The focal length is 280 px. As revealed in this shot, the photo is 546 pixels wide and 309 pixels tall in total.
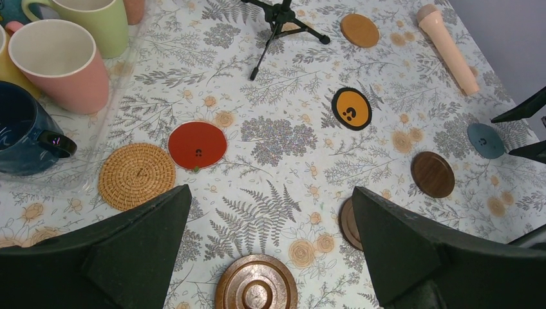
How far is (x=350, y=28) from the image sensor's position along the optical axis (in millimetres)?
596

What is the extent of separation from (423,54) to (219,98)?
488 mm

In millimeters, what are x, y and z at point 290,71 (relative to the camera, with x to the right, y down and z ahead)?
(31, -160, 516)

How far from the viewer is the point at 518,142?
1.989 ft

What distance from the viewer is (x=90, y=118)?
395 mm

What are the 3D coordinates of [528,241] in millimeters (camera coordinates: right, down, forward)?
(476, 157, 513)

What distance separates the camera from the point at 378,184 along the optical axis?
1.565 ft

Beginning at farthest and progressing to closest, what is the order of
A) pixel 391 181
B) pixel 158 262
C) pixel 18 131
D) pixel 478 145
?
pixel 478 145, pixel 391 181, pixel 18 131, pixel 158 262

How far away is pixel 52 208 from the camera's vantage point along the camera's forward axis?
1.129ft

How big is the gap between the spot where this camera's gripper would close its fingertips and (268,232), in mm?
267

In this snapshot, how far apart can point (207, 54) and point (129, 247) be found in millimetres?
455

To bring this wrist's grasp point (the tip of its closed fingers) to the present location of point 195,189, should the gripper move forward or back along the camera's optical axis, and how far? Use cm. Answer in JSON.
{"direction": "forward", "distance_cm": 24.7}

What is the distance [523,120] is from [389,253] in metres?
0.766

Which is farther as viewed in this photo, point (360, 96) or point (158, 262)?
point (360, 96)

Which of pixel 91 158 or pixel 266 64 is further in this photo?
pixel 266 64

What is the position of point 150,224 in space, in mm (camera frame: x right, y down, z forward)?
(-46, 25, 102)

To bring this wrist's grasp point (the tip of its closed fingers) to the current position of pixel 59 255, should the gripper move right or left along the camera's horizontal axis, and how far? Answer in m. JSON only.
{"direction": "left", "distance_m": 0.044}

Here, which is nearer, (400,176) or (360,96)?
(400,176)

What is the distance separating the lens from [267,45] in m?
0.479

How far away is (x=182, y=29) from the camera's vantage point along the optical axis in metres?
0.490

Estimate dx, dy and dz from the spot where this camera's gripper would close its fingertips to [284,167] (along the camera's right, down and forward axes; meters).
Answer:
(0.018, -0.004, 0.295)

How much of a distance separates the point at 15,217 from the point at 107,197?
0.100 meters

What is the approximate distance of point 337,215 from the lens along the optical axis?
1.432ft

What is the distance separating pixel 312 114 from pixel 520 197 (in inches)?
18.01

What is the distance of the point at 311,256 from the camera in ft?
1.325

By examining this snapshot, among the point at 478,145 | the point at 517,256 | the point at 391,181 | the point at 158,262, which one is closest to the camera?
the point at 517,256

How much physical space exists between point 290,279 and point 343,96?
33.6 cm
